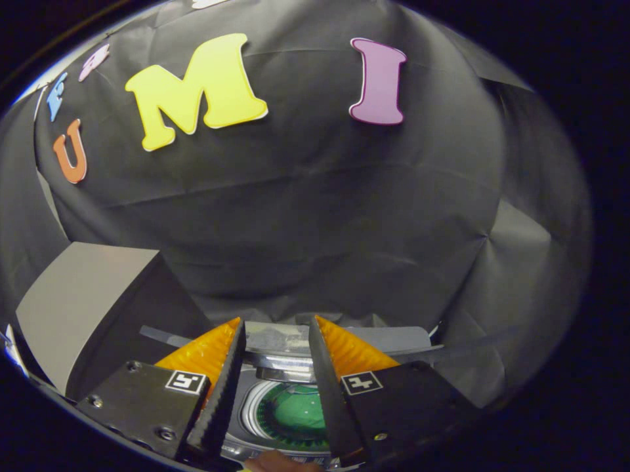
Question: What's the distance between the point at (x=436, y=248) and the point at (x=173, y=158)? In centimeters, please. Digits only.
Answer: 80.1

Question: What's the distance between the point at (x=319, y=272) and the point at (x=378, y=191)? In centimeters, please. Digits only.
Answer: 38.5

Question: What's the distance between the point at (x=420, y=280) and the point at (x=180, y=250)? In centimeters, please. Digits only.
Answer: 87.3

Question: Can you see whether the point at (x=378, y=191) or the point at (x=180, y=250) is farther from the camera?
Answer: point at (x=180, y=250)

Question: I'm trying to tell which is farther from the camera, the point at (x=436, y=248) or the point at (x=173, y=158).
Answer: point at (x=436, y=248)

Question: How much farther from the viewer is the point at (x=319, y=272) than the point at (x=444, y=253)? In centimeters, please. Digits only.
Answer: 17.5

